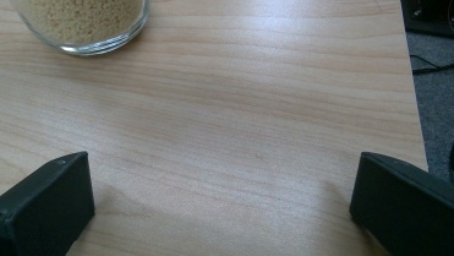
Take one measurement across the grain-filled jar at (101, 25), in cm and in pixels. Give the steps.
Actual size ≈ 4.7 cm
Endpoints: (28, 25), (142, 25)
Size in the image = 142 − 28 = 114 px
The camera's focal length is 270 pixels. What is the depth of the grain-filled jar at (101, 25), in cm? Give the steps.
Distance = focal length × actual size ÷ size in the image = 270 × 4.7 ÷ 114 = 11.1 cm
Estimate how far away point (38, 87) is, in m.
0.121
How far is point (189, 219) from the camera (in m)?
0.094
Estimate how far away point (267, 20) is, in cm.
14.1
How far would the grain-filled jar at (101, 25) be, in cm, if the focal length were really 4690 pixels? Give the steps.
Distance = focal length × actual size ÷ size in the image = 4690 × 4.7 ÷ 114 = 193.4 cm
